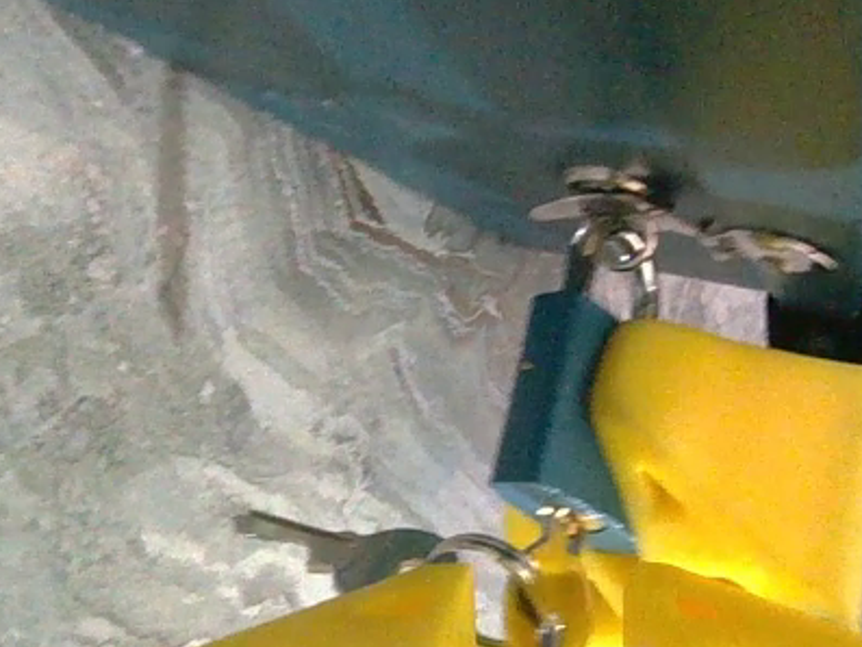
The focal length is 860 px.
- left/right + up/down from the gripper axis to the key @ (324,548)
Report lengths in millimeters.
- 37 millimeters left / 28 millimeters down
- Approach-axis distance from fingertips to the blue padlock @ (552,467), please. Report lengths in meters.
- 0.011 meters
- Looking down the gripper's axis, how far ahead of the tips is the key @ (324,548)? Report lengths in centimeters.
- 4.0 centimeters
